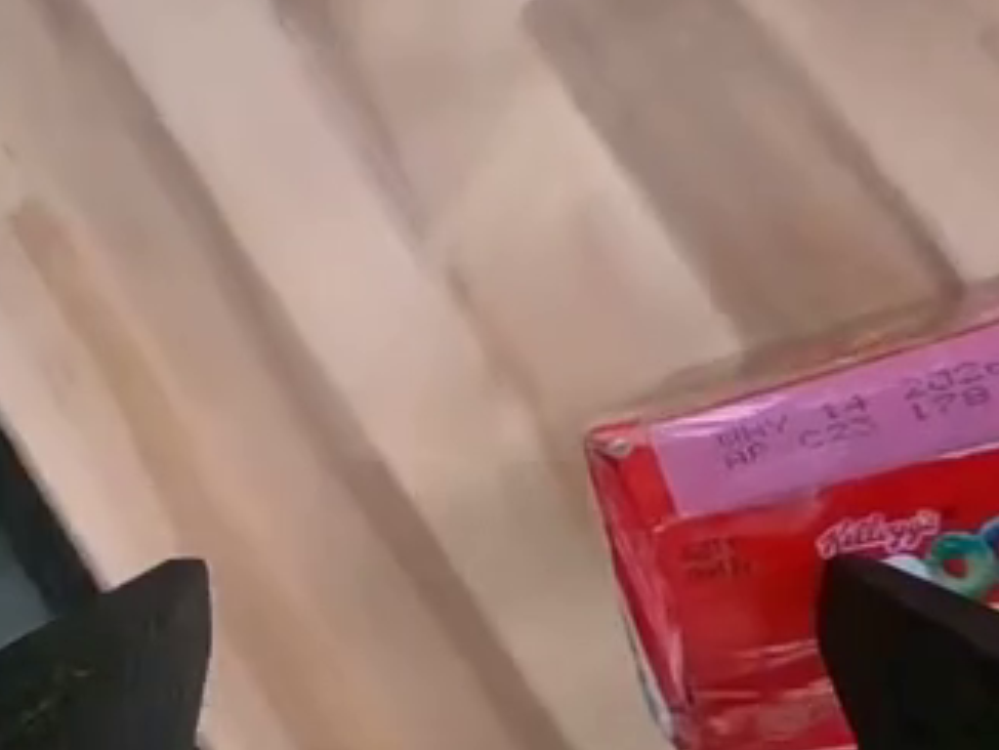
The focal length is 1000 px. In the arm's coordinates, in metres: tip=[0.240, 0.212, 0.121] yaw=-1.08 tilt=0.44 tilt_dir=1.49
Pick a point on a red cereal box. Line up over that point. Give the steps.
Red cereal box: pixel (985, 499)
Spot straight below the gripper: (687, 439)
Error right in the image: about 0.049 m
Error up in the image: about 0.007 m (as if seen from straight overhead; perspective puts the point's pixel below the landing spot)
Image right, in the arm's axes = (cos(yaw), sin(yaw)) = (cos(-1.08), sin(-1.08)) = (0.471, -0.882)
Image up, in the arm's axes = (-sin(yaw), cos(yaw)) = (0.882, 0.471)
Move = error right * image right + error up * image up = 0.049 * (0.471, -0.882) + 0.007 * (0.882, 0.471) = (0.029, -0.040) m
New position = tip + move = (0.240, 0.212) + (0.029, -0.040) = (0.269, 0.172) m
Length of the move = sqrt(0.029^2 + (-0.040)^2) = 0.049 m
Already lined up (within 0.02 m)? 0.049 >= 0.02, so no
